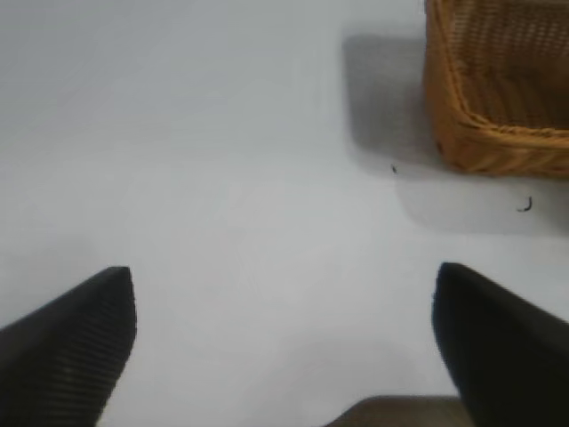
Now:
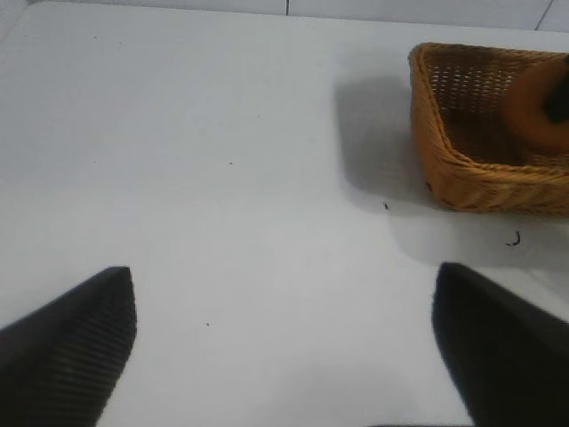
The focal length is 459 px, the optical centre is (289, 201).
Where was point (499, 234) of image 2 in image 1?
[511, 199]
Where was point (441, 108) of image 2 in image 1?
[456, 62]
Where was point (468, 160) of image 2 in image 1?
[486, 122]
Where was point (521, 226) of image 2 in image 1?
[534, 190]
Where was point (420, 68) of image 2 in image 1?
[437, 16]
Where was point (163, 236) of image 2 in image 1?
[160, 197]
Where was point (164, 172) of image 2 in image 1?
[161, 129]
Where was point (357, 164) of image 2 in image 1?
[365, 122]
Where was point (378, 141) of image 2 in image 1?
[387, 98]
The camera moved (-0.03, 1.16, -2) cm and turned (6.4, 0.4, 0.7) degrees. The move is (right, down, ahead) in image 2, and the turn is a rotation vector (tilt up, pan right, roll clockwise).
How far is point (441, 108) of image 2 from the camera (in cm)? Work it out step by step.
In image 1: (456, 62)
Lens distortion: small
With the camera's turn undone = (456, 62) rotated by (-6.4, -0.4, -0.7) degrees = (447, 115)
Disparity in y = 115 − 108 = 7 px, too small to triangulate
Estimated depth ≈ 54.5 cm
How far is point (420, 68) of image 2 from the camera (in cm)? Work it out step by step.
In image 1: (437, 16)
Lens distortion: small
With the camera's turn undone = (437, 16) rotated by (-6.4, -0.4, -0.7) degrees = (426, 72)
Disparity in x = 426 − 420 = 6 px, too small to triangulate
Estimated depth ≈ 47.8 cm
